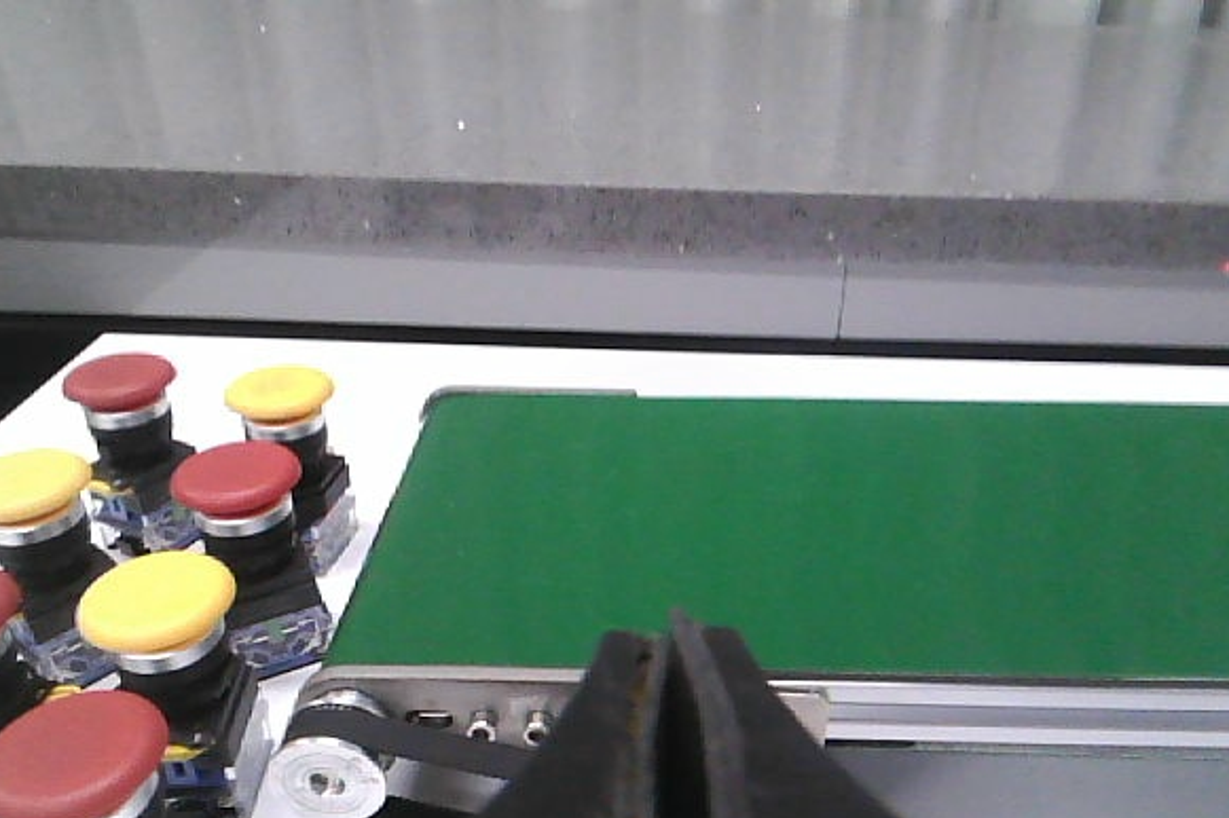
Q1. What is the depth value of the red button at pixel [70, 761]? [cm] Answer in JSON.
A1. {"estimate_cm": 22.9}

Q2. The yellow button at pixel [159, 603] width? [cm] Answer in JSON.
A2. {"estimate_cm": 3.8}

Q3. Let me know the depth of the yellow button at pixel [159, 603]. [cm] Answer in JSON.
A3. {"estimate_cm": 27.4}

